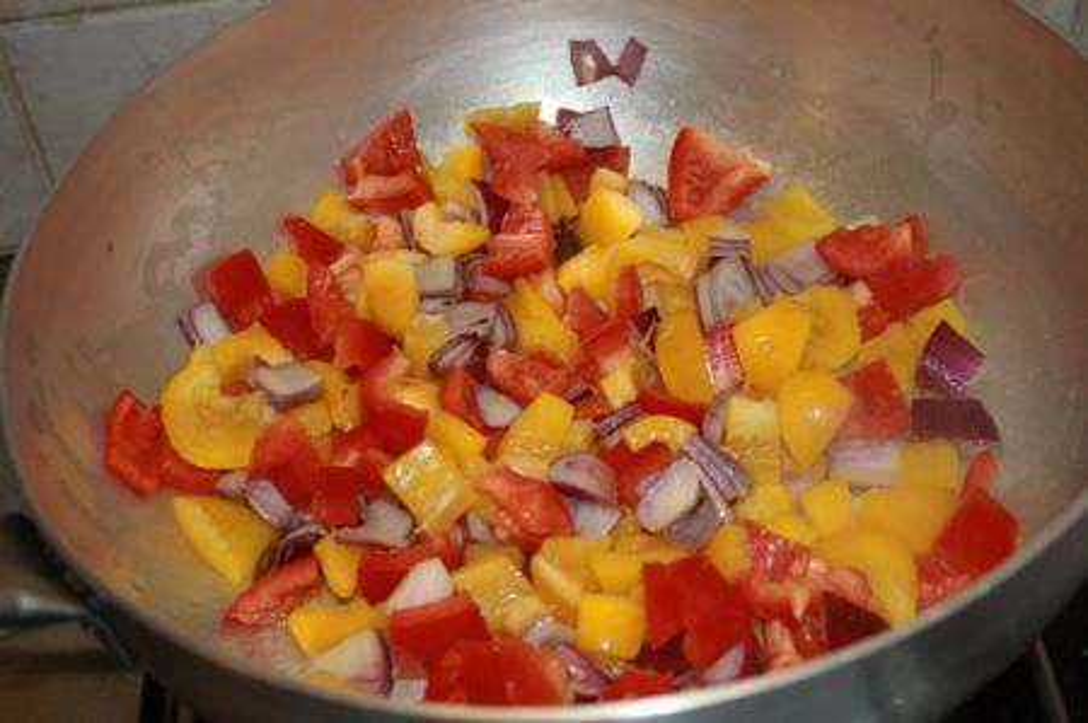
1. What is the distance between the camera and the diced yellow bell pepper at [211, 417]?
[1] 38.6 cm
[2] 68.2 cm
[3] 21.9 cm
2
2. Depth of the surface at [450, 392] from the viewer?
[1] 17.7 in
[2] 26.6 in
2
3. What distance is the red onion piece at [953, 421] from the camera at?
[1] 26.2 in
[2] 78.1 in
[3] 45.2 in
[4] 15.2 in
1
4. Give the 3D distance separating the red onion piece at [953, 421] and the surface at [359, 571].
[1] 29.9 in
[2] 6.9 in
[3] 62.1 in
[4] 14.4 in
2
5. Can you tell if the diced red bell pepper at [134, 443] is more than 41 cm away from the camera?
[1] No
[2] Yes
2
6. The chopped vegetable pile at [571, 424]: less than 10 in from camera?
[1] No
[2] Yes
1
